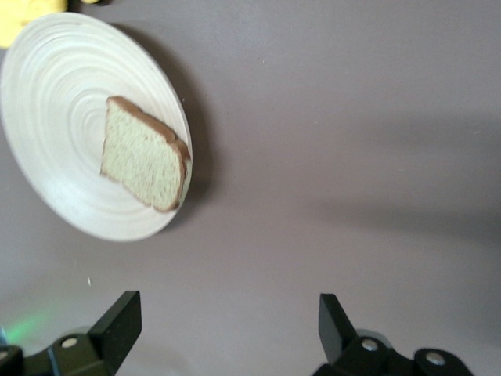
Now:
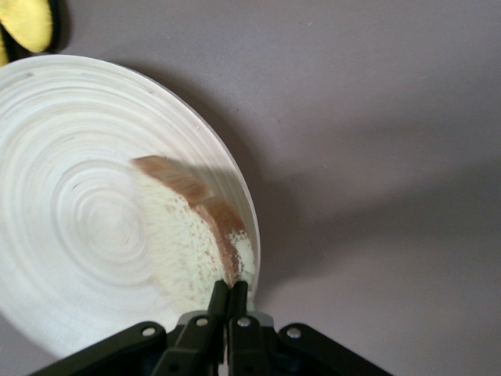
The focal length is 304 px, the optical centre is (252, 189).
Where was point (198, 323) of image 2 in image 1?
on the gripper
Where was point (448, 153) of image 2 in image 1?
[317, 169]
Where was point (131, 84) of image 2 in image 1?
[140, 57]
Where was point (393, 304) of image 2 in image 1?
[261, 246]
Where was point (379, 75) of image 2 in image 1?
[293, 108]
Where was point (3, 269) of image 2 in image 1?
[27, 138]
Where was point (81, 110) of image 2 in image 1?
[105, 57]
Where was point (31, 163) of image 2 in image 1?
[63, 76]
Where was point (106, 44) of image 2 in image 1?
[134, 14]
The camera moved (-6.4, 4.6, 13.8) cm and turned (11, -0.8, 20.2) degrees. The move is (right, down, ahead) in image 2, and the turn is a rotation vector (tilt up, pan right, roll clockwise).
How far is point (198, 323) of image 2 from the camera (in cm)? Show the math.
Same point in image 1: it moves with the camera, so can't triangulate
Depth by eye ≈ 11.6 cm
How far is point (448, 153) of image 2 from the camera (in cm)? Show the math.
Same point in image 1: (317, 169)
Lens distortion: small
With the camera's turn undone = (317, 169) rotated by (-11, 0.8, -20.2) degrees = (321, 204)
Parallax in x = 321 - 448 = -127 px
Pixels from centre = 321 - 252 = 69 px
Depth = (focal length * move right - pixels from centre * move ahead) / parallax = (304 * (-6.4) - 69 * 13.8) / (-127) = (-1945.6 - 952.2) / (-127) = -2897.8 / (-127) = 22.8 cm
